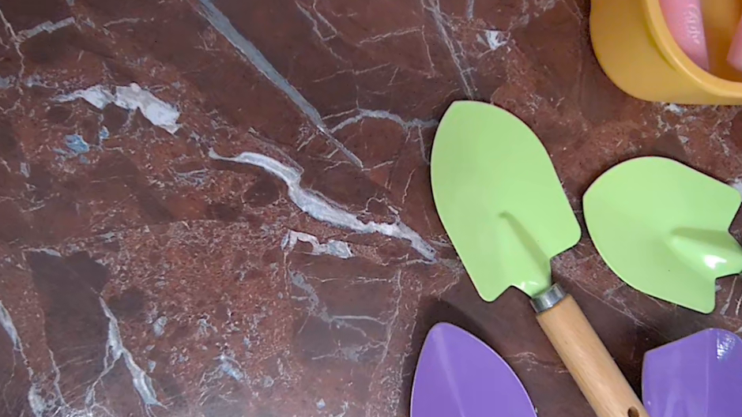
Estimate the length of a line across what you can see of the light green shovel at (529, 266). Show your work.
Real span: about 16.4 cm
Opposite edges: (456, 101), (587, 398)
Span in the image = sqrt((587 - 456)^2 + (398 - 101)^2) = 325 px
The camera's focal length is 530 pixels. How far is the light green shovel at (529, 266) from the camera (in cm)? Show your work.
Distance = focal length * real span / span in the image = 530 * 16.4 / 325 = 26.7 cm
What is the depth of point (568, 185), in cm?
30.0
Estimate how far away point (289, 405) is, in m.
0.276
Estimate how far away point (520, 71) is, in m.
0.292
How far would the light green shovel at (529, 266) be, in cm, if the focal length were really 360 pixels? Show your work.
Distance = focal length * real span / span in the image = 360 * 16.4 / 325 = 18.2 cm
